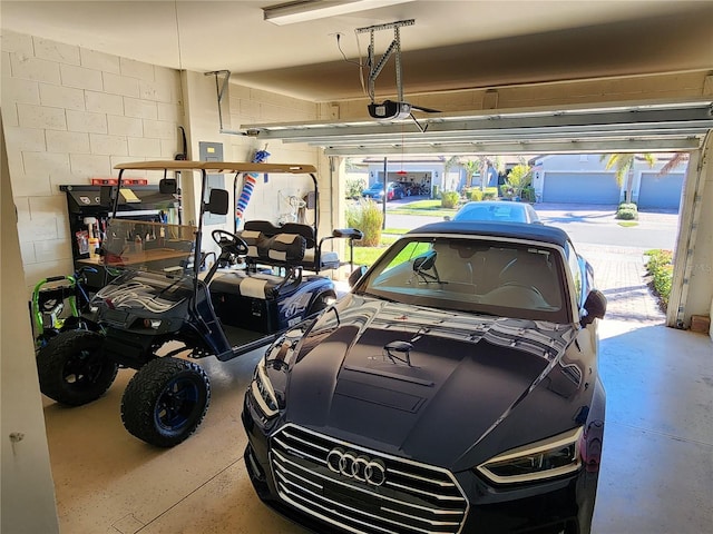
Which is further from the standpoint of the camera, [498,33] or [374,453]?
[498,33]

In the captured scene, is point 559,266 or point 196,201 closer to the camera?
point 559,266

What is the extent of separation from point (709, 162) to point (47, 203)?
7634 millimetres

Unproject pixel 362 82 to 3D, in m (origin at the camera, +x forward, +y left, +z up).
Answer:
(5.78, -0.08, 2.41)

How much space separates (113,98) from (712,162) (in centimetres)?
721

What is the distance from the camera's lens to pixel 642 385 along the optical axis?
13.6 feet

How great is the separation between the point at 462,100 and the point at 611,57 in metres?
2.45

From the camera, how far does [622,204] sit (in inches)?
744

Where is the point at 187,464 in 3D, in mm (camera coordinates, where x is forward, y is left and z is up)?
(2912, 1113, -1304)

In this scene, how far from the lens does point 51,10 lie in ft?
12.0

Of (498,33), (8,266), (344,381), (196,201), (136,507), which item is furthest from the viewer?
(196,201)

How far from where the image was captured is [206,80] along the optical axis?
596 cm

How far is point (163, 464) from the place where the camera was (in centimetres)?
290

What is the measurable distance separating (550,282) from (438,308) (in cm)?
77

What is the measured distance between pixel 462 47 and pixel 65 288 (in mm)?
4705

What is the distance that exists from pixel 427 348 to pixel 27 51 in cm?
485

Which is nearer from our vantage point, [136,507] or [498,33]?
[136,507]

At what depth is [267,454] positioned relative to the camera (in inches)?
80.9

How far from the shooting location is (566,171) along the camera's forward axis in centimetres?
2195

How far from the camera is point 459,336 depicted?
2473mm

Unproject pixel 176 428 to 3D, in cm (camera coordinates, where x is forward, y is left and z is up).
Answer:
(310, 126, -114)

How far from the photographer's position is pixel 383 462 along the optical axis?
5.76 feet

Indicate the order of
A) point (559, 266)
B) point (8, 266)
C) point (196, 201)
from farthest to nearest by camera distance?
point (196, 201)
point (559, 266)
point (8, 266)
